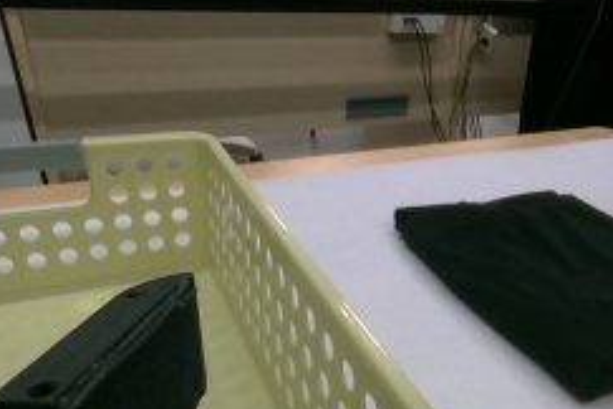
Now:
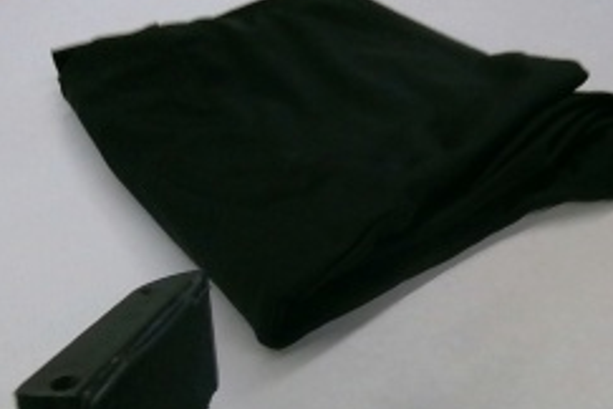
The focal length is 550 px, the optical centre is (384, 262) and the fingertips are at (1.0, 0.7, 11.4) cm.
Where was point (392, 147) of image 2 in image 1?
out of view
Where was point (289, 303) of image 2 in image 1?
[602, 372]
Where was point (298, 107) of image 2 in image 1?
[569, 265]
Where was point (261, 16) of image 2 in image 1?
[530, 206]
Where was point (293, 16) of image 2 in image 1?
[554, 209]
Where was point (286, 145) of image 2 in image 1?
[570, 285]
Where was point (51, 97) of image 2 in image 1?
[388, 236]
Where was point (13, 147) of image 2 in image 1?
[373, 261]
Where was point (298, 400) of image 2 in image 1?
out of view
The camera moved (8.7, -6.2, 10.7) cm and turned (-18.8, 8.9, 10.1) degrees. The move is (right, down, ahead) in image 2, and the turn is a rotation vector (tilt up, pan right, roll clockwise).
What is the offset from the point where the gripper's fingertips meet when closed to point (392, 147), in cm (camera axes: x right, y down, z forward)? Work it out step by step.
In image 1: out of view, so can't triangulate
Depth ≈ 20.4 cm
Right of the camera = (x - centre x) · depth / focal length = (392 - 384) · 20.4 / 550 = 0.3 cm
Down from the camera = (y - centre y) · depth / focal length = (147 - 262) · 20.4 / 550 = -4.3 cm
Offset = (right, down, depth) - fingertips = (0.3, -4.3, 20.4) - (1.0, 0.7, 11.4) = (-0.7, -5.0, 9.0) cm
Would closing now pinch that exact spot? no
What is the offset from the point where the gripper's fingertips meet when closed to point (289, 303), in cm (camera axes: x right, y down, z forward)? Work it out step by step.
In image 1: (602, 372)
Lens distortion: small
With the camera's turn undone = (602, 372) rotated by (18.8, -8.9, -10.1) degrees = (507, 159)
Parallax in x = 507 - 289 = 218 px
Pixels from centre = 507 - 384 = 123 px
Depth = (focal length · move right - pixels from centre · move ahead) / parallax = (550 · 8.7 - 123 · 10.7) / 218 = (4785 - 1316.1) / 218 = 3468.9 / 218 = 15.9 cm
Right of the camera = (x - centre x) · depth / focal length = (289 - 384) · 15.9 / 550 = -2.7 cm
Down from the camera = (y - centre y) · depth / focal length = (303 - 262) · 15.9 / 550 = 1.2 cm
Offset = (right, down, depth) - fingertips = (-2.7, 1.2, 15.9) - (1.0, 0.7, 11.4) = (-3.7, 0.5, 4.5) cm
Would closing now pinch that exact spot? no
